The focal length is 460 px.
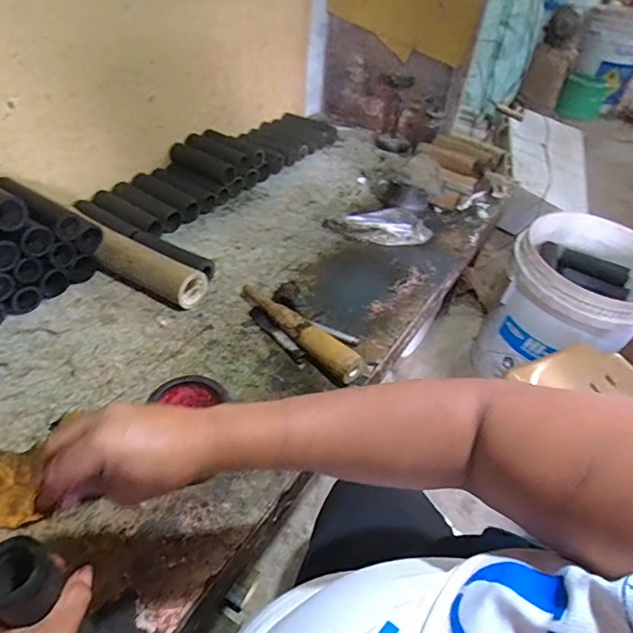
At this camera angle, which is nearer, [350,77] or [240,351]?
[240,351]

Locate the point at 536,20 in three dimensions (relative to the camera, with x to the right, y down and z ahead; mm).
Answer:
(879, -1181, 1825)

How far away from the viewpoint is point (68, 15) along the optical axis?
841mm

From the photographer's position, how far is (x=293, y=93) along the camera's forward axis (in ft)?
4.862

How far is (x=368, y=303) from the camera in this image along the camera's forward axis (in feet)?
2.999

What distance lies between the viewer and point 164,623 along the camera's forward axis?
47.7cm

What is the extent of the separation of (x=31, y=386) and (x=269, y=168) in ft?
2.743

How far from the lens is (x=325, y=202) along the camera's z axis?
121.0 cm

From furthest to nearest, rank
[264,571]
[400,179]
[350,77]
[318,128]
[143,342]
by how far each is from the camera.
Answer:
[350,77] > [318,128] > [400,179] > [264,571] > [143,342]

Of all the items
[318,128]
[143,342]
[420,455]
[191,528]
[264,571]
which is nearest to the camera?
[420,455]

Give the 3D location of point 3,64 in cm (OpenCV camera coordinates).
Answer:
(-54.3, -43.7, 79.5)

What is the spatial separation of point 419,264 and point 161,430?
79.1 centimetres

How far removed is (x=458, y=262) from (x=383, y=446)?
2.685ft

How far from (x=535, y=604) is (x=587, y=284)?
4.338ft

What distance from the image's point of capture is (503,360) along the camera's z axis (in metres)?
1.417

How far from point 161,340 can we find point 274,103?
0.958 m

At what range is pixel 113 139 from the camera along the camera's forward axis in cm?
103.0

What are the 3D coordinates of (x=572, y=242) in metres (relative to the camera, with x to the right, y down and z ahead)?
(0.781, -0.225, 1.395)

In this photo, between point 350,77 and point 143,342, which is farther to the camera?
point 350,77

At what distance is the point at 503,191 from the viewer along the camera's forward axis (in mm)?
1381

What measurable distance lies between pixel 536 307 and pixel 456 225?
317 mm

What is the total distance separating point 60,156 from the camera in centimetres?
94.4

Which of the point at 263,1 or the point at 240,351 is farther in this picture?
the point at 263,1
